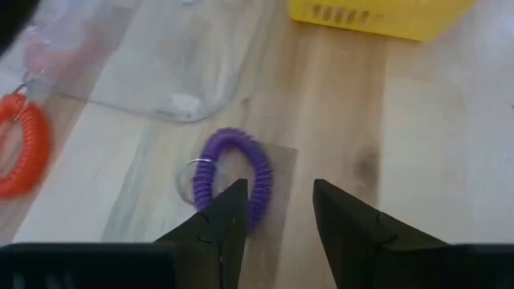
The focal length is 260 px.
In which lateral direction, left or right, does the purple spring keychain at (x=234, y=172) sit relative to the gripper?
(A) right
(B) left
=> (B)
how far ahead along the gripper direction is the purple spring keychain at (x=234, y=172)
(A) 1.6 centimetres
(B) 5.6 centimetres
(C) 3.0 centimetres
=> (C)
